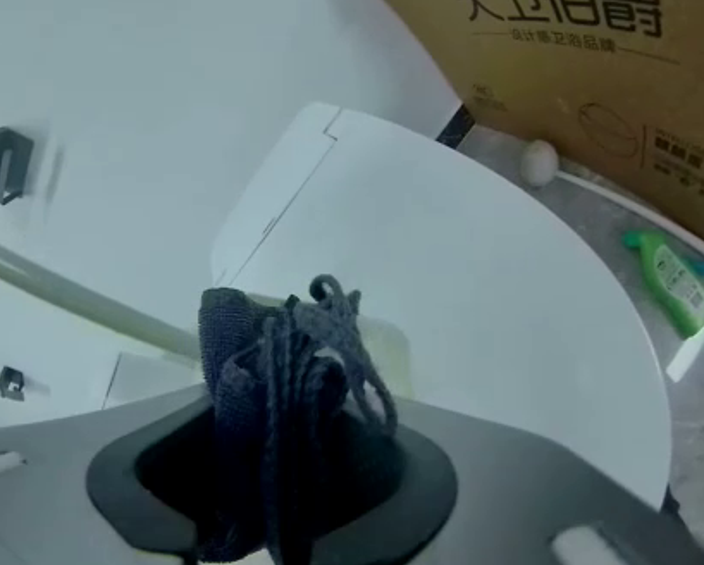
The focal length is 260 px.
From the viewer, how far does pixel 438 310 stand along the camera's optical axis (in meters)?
0.194

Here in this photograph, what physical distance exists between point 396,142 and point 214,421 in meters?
0.284

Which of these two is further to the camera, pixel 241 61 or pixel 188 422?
pixel 241 61

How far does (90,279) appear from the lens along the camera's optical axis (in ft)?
1.721

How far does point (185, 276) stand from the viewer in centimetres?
67.4

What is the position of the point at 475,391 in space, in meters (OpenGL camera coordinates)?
(0.081, -0.069, -0.163)

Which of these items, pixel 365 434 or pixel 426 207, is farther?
pixel 426 207

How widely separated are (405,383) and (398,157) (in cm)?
20.6

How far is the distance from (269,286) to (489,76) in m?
0.652

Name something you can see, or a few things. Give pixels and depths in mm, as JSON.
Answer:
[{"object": "bunched dark blue-grey cloth", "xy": [284, 353], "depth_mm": 81}]

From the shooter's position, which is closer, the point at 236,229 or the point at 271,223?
the point at 271,223

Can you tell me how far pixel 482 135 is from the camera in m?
0.726

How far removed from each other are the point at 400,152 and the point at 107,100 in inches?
23.19

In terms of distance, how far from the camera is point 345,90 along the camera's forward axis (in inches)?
20.99

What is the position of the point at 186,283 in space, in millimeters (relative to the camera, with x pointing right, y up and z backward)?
(-503, -12, -694)

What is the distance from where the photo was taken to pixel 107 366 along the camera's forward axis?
0.534 meters

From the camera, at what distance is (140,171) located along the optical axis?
16.93 inches

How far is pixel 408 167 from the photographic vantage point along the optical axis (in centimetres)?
24.1
